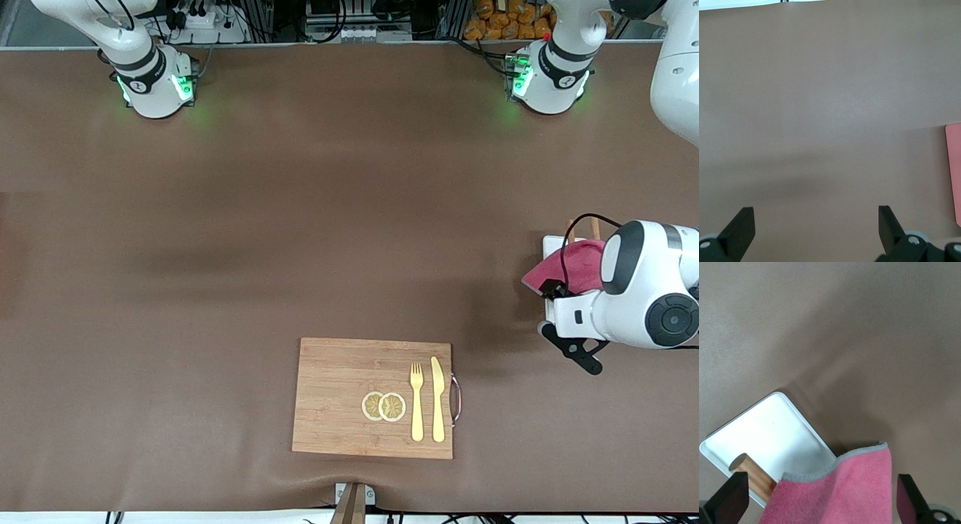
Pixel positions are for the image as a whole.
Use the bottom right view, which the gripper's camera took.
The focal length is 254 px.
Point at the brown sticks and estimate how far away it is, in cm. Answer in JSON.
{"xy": [753, 474], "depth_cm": 16.5}
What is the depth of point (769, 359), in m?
0.244
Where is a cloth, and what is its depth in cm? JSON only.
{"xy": [837, 501], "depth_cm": 21.1}
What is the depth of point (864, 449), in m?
0.244
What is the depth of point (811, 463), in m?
0.292
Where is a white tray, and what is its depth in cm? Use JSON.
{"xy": [769, 436], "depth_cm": 27.0}
